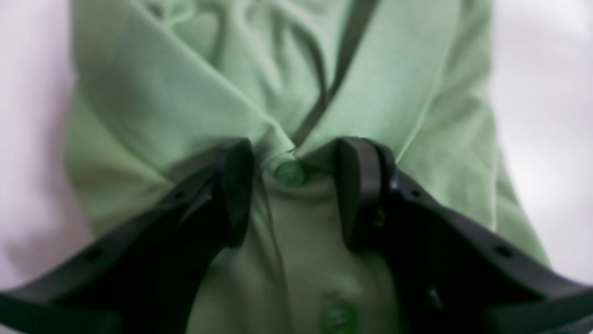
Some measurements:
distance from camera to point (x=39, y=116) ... 13 cm
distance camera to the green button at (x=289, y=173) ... 11 cm
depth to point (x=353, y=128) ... 11 cm
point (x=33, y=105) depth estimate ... 13 cm
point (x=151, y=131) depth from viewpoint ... 11 cm
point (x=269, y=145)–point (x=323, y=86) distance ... 4 cm
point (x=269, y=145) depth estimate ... 11 cm
